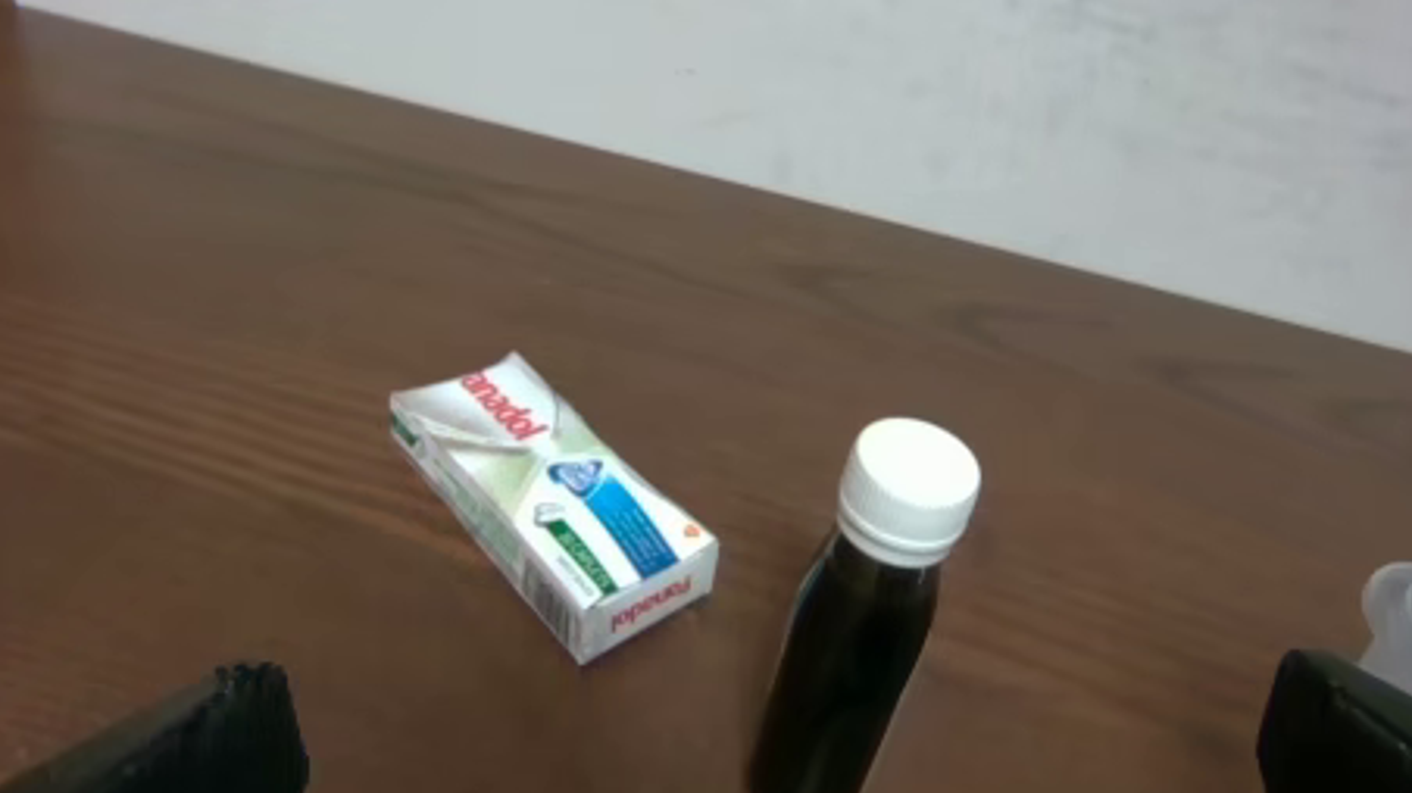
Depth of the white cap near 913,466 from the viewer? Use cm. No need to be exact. about 22 cm
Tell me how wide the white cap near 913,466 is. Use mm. about 28 mm
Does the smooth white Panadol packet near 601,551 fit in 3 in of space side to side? yes
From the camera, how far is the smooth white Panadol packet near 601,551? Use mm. about 295 mm
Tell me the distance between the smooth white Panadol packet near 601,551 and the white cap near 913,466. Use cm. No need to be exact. about 11 cm
